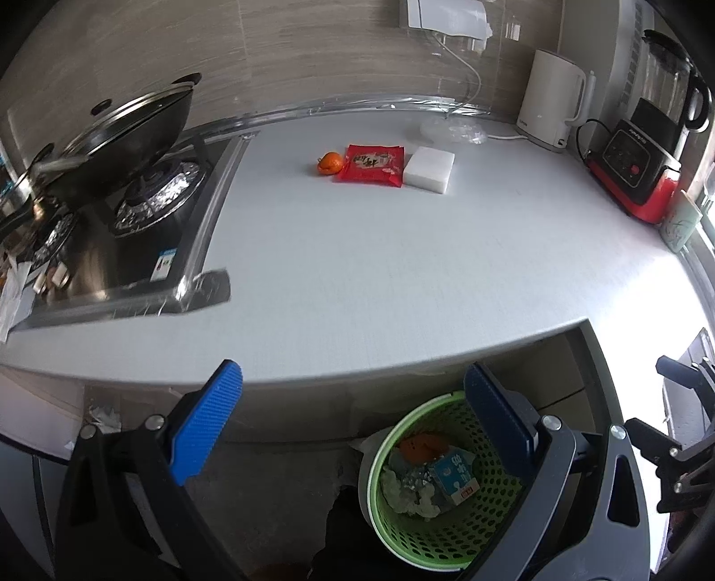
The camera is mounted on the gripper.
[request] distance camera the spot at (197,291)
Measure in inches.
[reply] approximately 10.1 in
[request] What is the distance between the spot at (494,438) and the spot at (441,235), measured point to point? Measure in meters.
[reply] approximately 0.250 m
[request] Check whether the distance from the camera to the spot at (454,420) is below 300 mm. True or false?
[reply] false
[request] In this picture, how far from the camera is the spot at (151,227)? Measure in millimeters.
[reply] approximately 319 mm
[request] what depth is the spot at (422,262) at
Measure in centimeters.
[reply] approximately 27.0 cm
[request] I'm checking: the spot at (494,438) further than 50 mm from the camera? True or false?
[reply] true
